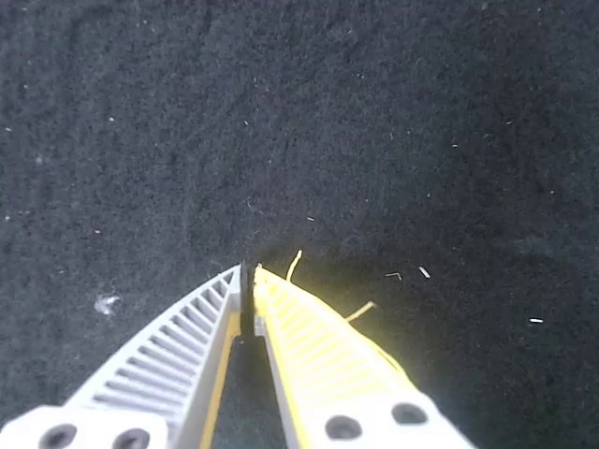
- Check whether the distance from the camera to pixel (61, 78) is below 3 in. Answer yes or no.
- No
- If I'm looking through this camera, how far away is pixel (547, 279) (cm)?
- Close to 13.7 cm.
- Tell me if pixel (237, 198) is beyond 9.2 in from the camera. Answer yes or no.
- No
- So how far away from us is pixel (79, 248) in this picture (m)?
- Around 0.135 m.
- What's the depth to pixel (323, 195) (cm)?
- It's about 13.5 cm away.
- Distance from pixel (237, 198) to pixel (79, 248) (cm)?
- My estimate is 5.2 cm.
